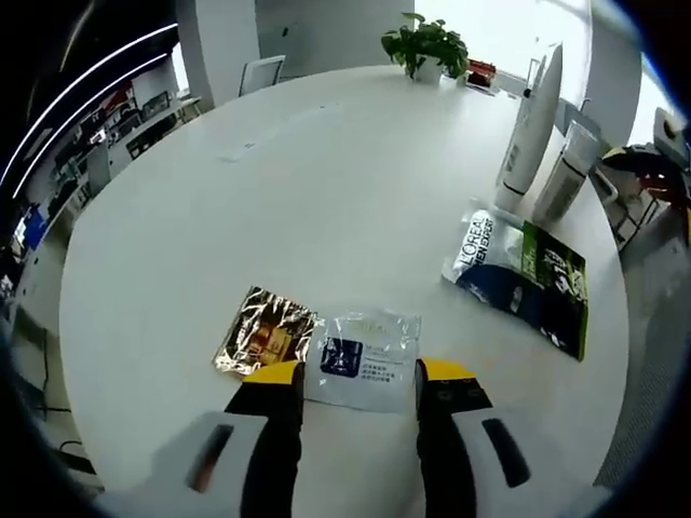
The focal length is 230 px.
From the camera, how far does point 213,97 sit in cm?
164.6

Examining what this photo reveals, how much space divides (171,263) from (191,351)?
100 mm

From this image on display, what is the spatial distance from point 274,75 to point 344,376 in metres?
1.437

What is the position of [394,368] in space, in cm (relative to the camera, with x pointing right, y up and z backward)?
(2.6, -6.5, -12.1)

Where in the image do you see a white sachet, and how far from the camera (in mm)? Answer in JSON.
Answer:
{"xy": [361, 359], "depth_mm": 126}

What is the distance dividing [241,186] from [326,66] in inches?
116.23

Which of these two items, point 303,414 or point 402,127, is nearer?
point 303,414

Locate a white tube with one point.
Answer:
[531, 130]

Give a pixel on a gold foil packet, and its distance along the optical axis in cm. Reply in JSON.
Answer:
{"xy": [266, 331], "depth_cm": 13.7}

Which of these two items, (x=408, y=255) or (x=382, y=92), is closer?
(x=408, y=255)

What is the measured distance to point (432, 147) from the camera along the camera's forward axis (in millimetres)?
279

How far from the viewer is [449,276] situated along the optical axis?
0.151 meters

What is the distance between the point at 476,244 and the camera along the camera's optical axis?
16.9 centimetres

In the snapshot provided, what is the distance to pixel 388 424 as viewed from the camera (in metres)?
0.101

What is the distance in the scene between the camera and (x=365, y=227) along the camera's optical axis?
0.620 feet

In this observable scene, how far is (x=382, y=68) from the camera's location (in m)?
0.955

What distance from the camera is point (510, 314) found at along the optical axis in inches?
5.23

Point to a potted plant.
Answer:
(425, 46)

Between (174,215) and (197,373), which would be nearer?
(197,373)

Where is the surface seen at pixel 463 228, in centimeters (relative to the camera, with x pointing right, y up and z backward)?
(9.9, 2.6, -18.3)

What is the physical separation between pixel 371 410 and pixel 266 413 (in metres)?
0.068
